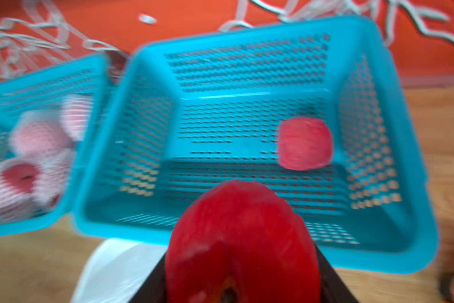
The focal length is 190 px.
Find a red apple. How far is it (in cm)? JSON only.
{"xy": [242, 253], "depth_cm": 6.1}
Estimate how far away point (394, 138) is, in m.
0.179
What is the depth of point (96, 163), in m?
0.243
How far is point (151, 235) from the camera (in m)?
0.191
